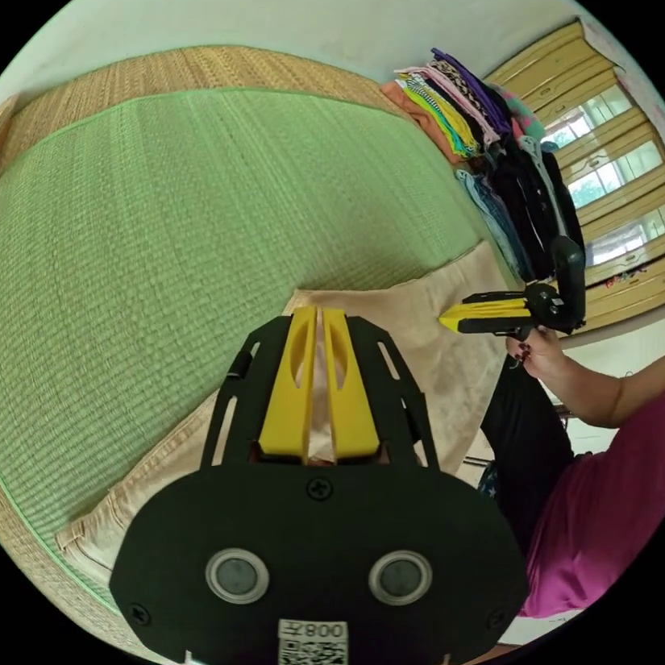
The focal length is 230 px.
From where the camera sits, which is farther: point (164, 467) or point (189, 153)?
point (189, 153)

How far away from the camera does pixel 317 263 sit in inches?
15.62

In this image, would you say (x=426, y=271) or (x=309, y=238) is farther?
(x=426, y=271)

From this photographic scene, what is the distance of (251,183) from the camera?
0.357m

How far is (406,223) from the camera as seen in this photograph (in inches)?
21.91

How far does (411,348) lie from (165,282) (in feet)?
1.428

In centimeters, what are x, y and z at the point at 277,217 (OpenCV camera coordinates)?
(-9.9, -20.9, 37.4)

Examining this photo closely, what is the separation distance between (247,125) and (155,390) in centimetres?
57.5

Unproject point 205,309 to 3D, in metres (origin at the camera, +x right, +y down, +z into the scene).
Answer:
(-0.181, -0.032, 0.292)

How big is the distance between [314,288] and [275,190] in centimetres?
21.4

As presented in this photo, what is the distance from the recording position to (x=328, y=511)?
46 mm

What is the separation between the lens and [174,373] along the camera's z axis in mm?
257

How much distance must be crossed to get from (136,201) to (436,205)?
85.1cm

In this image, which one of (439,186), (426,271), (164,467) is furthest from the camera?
(439,186)

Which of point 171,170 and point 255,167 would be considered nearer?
point 171,170

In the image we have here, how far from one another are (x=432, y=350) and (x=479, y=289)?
0.374 m

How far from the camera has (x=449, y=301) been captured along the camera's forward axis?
1.762 ft

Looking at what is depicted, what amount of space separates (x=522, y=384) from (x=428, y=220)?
0.697m

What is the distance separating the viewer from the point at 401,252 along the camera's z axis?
518 millimetres

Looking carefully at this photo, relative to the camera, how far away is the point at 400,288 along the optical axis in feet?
1.460

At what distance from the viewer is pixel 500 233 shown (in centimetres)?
93.2

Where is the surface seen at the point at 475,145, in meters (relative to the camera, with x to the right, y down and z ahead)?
(0.792, -0.985, 0.821)

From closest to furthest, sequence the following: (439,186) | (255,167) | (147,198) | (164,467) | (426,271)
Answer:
(164,467) < (147,198) < (255,167) < (426,271) < (439,186)
